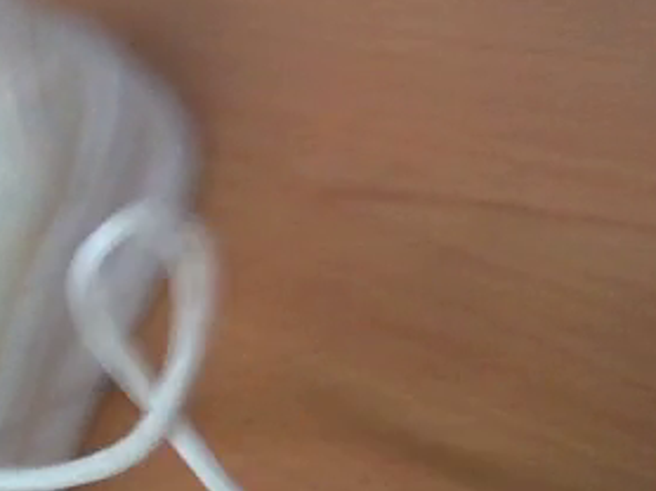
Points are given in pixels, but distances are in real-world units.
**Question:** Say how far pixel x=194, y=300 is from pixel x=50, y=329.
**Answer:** roughly 1.9 inches

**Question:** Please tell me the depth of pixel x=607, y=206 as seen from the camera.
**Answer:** roughly 9.0 inches

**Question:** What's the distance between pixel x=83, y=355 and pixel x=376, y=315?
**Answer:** roughly 2.9 inches

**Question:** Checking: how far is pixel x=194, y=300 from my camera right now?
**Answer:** roughly 9.6 inches

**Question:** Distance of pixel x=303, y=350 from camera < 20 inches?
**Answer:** yes

